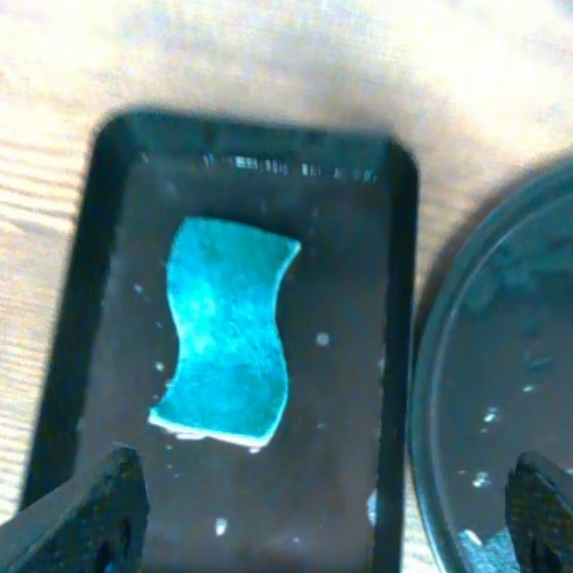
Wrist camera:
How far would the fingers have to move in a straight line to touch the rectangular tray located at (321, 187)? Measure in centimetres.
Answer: 26.7 cm
